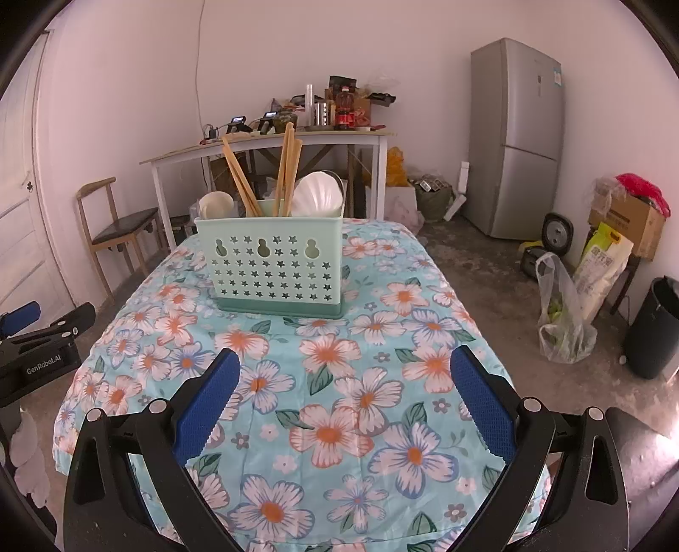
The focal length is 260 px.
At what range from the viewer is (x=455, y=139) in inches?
75.33

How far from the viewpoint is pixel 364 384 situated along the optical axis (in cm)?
24.6

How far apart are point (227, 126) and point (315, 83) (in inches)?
37.33

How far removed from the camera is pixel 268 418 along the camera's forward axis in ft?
0.682

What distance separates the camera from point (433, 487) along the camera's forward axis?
148 millimetres

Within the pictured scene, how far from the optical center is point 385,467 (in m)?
0.170

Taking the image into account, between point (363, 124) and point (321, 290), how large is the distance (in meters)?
1.568

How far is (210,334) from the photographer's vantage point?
0.924 feet

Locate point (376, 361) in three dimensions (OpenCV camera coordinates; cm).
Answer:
(3.2, 9.0, 27.2)

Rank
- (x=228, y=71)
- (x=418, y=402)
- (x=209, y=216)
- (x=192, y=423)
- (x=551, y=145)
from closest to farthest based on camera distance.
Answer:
1. (x=192, y=423)
2. (x=418, y=402)
3. (x=209, y=216)
4. (x=551, y=145)
5. (x=228, y=71)

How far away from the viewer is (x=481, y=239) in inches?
71.19

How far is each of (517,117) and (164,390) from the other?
2.148 m

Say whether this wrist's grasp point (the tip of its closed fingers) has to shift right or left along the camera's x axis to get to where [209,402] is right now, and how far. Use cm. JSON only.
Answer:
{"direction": "left", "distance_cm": 4.9}

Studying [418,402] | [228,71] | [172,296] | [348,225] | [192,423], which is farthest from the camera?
[228,71]

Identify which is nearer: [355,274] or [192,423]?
[192,423]

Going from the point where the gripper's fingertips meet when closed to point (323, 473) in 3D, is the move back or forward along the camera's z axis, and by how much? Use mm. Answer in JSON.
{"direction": "forward", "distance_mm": 37}

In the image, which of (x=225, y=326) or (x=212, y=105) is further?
(x=212, y=105)

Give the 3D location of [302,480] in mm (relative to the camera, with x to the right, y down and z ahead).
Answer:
(-35, 160, 159)

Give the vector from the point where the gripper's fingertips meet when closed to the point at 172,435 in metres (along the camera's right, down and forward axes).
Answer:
(-0.052, 0.009, -0.076)

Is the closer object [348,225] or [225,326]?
[225,326]

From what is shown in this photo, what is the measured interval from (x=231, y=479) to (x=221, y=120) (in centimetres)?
255.3

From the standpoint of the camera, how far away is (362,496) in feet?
0.484

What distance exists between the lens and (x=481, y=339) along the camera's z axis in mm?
290

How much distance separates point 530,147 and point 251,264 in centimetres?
202.8

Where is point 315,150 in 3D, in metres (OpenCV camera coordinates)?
(-0.251, -1.007, 1.868)

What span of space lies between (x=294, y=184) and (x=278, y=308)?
0.171 m

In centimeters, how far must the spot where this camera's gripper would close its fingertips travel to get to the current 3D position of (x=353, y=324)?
19.8
